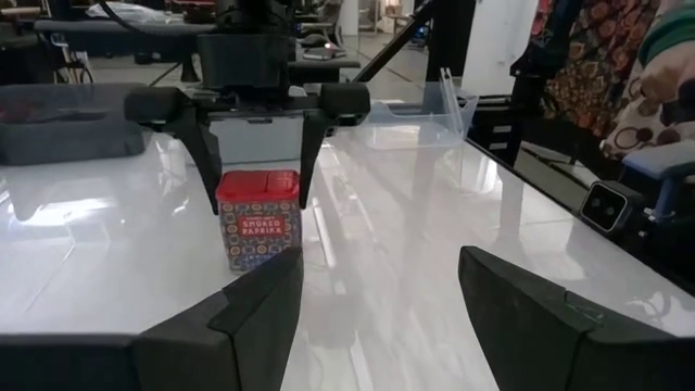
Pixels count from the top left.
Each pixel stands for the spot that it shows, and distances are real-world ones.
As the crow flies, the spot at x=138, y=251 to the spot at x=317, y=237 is 17.0cm.
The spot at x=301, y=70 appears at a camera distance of 97.6cm.
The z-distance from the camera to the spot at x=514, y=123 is 79.0cm.
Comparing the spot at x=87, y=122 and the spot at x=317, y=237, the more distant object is the spot at x=87, y=122.
